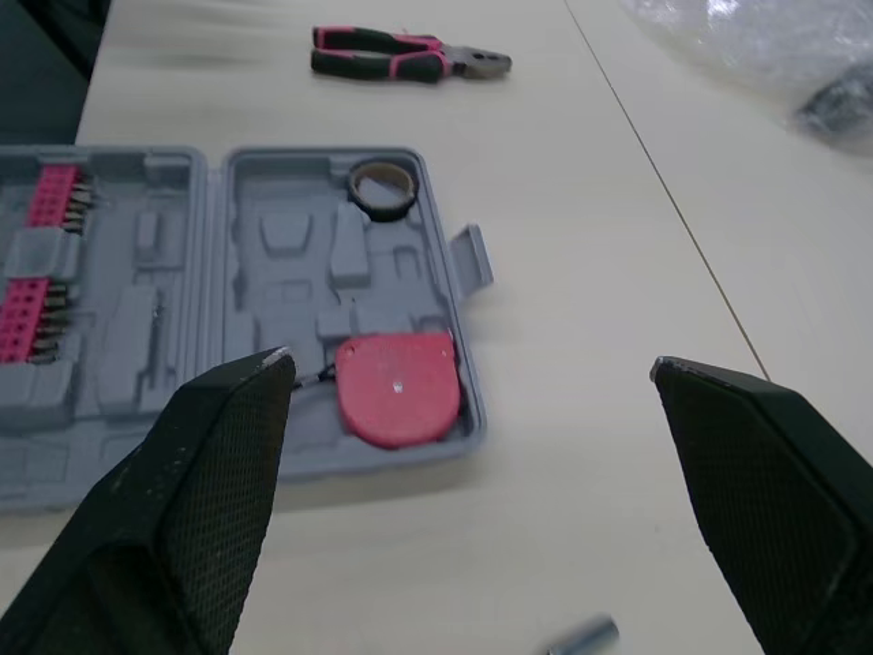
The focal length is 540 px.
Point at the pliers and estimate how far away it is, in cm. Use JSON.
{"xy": [416, 57], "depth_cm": 38.7}
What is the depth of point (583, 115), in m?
0.41
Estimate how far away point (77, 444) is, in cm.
22.2
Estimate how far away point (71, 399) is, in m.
0.23
